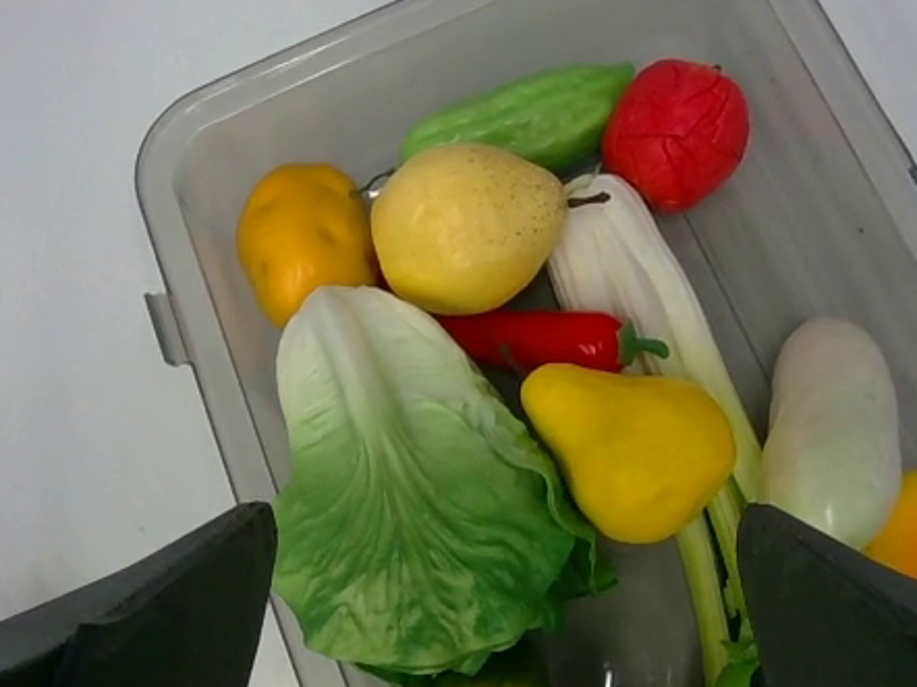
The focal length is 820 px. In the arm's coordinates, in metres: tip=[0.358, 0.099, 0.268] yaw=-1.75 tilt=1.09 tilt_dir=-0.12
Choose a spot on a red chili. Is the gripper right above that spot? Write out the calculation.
Red chili: pixel (525, 339)
Going straight down, the gripper lands at: (554, 565)
Error right in the image ≈ -0.013 m
Error up in the image ≈ 0.100 m
Image right, in the arm's axes = (cos(yaw), sin(yaw)) = (cos(-1.75), sin(-1.75)) = (-0.178, -0.984)
Image up, in the arm's axes = (-sin(yaw), cos(yaw)) = (0.984, -0.178)
Move = error right · image right + error up · image up = -0.013 · (-0.178, -0.984) + 0.100 · (0.984, -0.178) = (0.101, -0.005) m
Target = tip + move = (0.358, 0.099) + (0.101, -0.005) = (0.459, 0.094) m
Length of the move = √(0.101² + (-0.005)²) = 0.101 m
Lined up (within 0.02 m)? 0.101 ≥ 0.02, so no
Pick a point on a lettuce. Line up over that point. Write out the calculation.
Lettuce: pixel (436, 540)
Going straight down, the gripper lands at: (554, 565)
Error right in the image ≈ -0.043 m
Error up in the image ≈ 0.008 m
Image right, in the arm's axes = (cos(yaw), sin(yaw)) = (cos(-1.75), sin(-1.75)) = (-0.178, -0.984)
Image up, in the arm's axes = (-sin(yaw), cos(yaw)) = (0.984, -0.178)
Move = error right · image right + error up · image up = -0.043 · (-0.178, -0.984) + 0.008 · (0.984, -0.178) = (0.016, 0.041) m
Target = tip + move = (0.358, 0.099) + (0.016, 0.041) = (0.374, 0.140) m
Length of the move = √(0.016² + 0.041²) = 0.044 m
Lined up to begin with (within 0.02 m)? 0.044 ≥ 0.02, so no
